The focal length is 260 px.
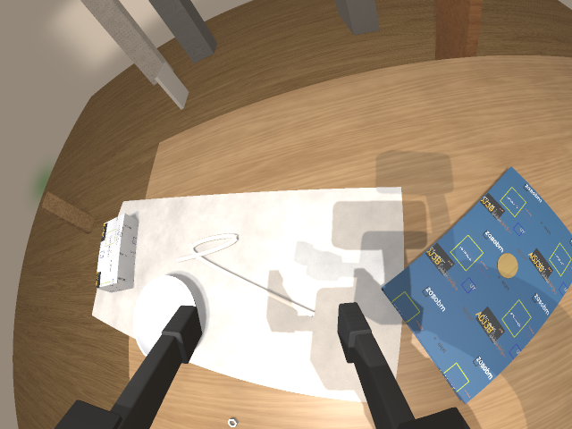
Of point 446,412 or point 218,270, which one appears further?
point 218,270

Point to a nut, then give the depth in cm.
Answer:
(231, 424), 21.0 cm

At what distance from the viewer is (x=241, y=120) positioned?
40.3cm

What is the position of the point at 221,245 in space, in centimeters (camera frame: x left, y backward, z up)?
(7.8, -30.5, -3.7)

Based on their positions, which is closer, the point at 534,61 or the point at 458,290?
the point at 458,290

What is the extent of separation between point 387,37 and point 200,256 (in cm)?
223.7

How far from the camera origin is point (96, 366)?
1.277 m

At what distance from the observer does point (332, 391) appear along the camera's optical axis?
0.202m

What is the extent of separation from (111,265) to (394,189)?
399 mm

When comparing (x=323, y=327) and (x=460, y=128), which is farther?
(x=460, y=128)

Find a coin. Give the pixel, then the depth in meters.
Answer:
(507, 265), 0.177 meters

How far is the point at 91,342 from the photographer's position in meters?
1.379

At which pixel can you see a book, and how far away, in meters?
(473,290), 0.184 meters

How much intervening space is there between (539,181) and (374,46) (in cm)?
199.2

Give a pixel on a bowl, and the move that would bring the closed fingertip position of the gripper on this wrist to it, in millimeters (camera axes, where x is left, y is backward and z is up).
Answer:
(158, 308), offset (159, -188, -76)

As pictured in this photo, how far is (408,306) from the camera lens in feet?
0.662

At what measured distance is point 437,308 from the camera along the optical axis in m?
0.191

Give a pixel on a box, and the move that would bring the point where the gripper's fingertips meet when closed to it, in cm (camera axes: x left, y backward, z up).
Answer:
(117, 254), offset (24.2, -21.7, -1.1)

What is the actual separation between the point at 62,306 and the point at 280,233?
2631 mm

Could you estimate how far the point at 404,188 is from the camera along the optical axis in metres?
0.265

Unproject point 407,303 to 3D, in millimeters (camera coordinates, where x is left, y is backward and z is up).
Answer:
(-107, -203, -79)

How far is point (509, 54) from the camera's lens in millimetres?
1229
